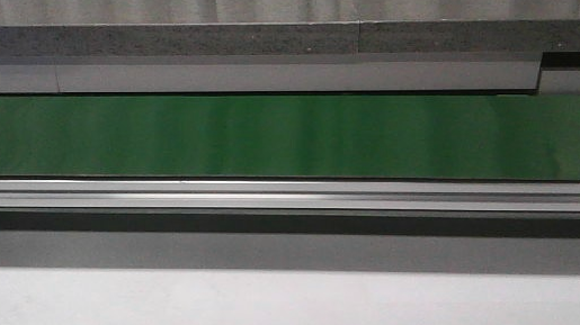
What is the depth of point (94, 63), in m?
0.690
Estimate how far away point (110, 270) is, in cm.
38.1
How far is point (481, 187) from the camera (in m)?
0.356
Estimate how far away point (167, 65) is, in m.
0.688
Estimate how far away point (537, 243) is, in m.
0.398
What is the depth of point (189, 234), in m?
0.417
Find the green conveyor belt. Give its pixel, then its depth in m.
(410, 137), 0.405 m
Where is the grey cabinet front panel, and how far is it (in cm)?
(552, 73), 67.1 cm
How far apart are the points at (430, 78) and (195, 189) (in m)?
0.413
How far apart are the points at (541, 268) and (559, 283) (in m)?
0.015
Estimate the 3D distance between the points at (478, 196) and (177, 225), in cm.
22.0
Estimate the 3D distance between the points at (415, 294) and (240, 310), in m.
0.111
